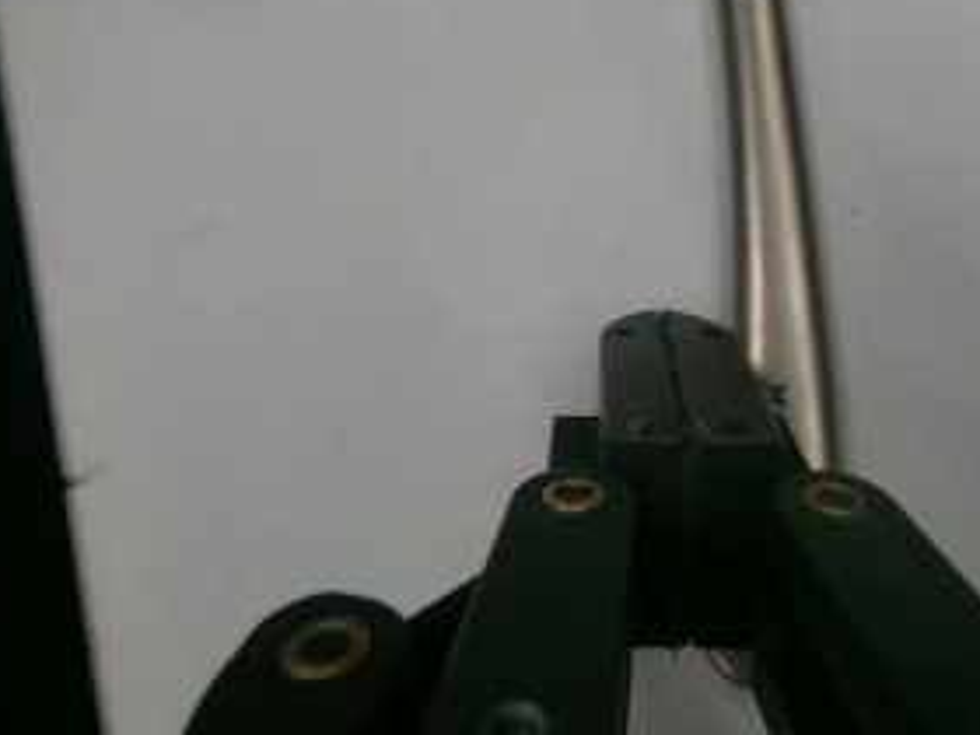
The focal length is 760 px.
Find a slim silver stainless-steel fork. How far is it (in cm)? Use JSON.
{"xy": [782, 313], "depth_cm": 10.4}
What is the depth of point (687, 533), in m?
0.074
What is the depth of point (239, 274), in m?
0.126
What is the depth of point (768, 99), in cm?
12.3
